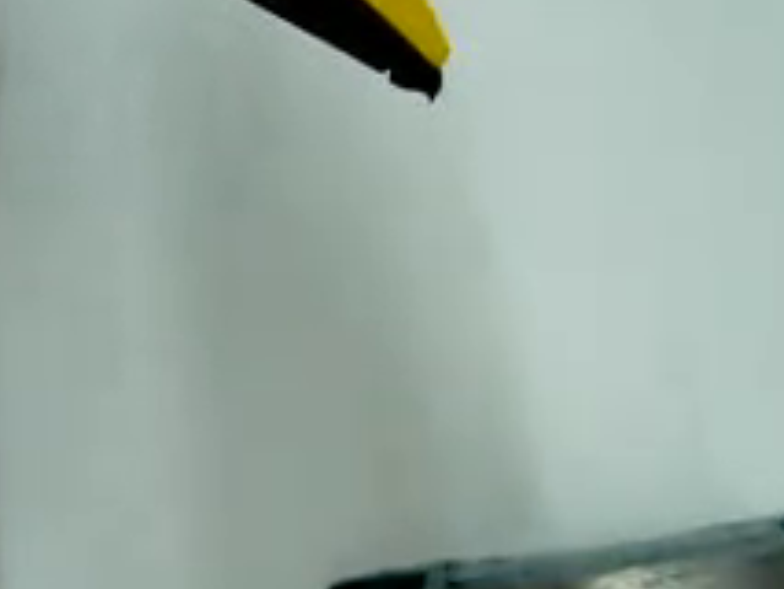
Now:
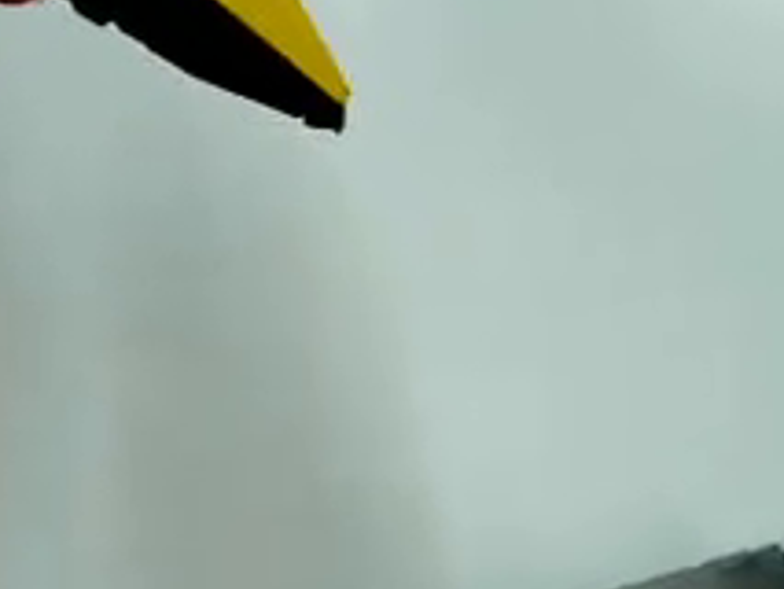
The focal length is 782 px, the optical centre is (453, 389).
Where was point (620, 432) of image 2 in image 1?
[665, 348]
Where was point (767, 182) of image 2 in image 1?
out of view
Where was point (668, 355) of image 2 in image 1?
[731, 266]
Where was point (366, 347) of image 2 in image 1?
[397, 213]
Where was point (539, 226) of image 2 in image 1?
[608, 91]
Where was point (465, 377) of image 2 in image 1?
[504, 261]
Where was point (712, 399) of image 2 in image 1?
[771, 325]
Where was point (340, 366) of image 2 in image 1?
[366, 232]
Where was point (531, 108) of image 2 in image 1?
out of view
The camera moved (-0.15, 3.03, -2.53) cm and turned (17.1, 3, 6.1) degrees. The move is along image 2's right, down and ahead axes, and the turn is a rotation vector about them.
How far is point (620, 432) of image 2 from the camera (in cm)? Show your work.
Match in image 1: (665, 348)
Lens distortion: small
Corrected for the turn = (665, 348) rotated by (-17.1, -3, -6.1) degrees = (633, 563)
Parallax in y = 563 - 432 = 131 px
Pixels from centre = 563 - 389 = 174 px
Depth = (focal length * move down - pixels from centre * move ahead) / parallax = (782 * 3.03 - 174 * (-2.53)) / 131 = (2369.46 - (-440.22)) / 131 = 2809.68 / 131 = 21.4 cm
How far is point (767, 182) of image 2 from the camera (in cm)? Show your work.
Match in image 1: out of view, so can't triangulate
Depth ≈ 25.6 cm
